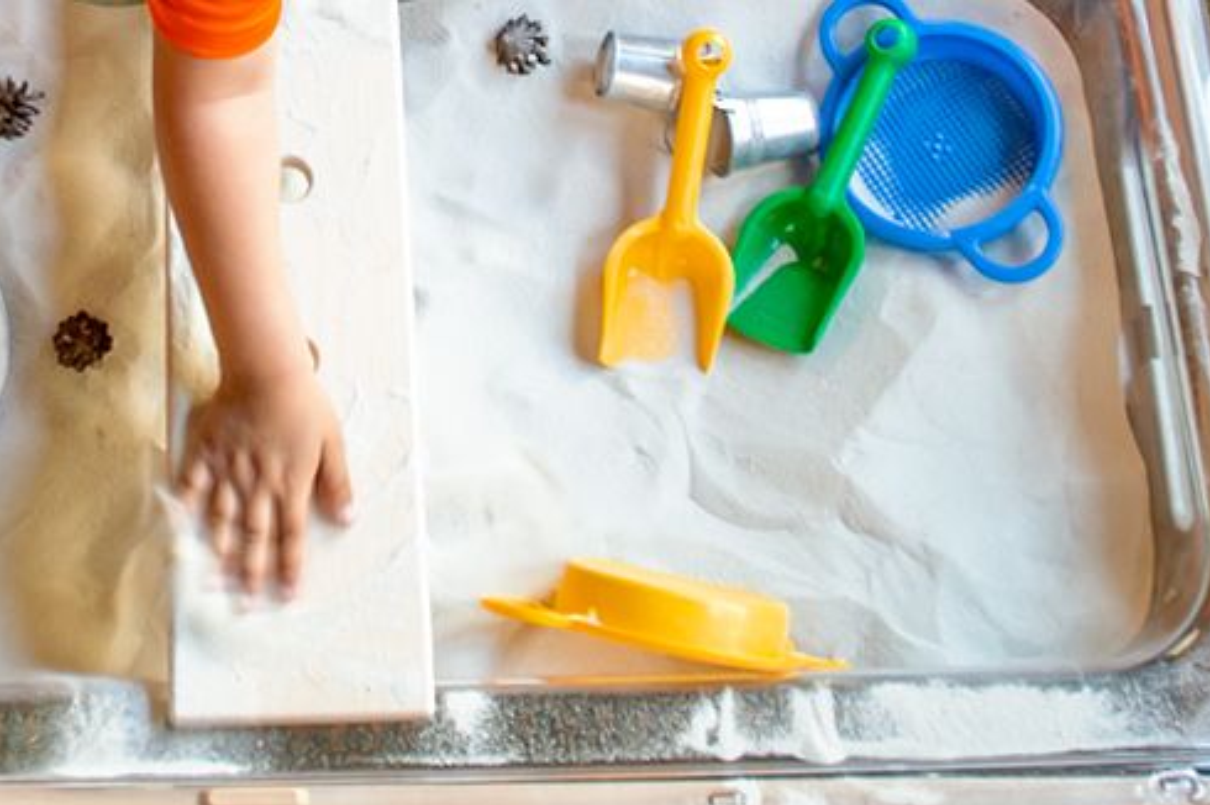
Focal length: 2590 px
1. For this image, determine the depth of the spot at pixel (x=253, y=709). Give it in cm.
~129.9 centimetres
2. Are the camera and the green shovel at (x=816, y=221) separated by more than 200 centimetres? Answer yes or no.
no
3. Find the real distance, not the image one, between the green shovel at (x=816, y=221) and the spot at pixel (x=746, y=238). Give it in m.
~0.040 metres
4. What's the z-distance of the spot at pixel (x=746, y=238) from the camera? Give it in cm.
~148.5 centimetres
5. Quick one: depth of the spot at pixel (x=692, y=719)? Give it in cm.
~132.2 centimetres
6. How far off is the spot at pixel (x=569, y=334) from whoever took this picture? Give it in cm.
~146.9 centimetres
